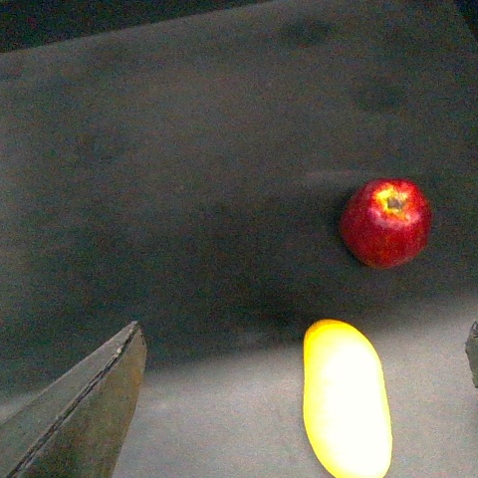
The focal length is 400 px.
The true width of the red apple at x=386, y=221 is 7.5 centimeters.
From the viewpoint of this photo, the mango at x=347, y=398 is 27.5 centimeters away.
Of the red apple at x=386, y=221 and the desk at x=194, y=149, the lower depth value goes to the red apple.
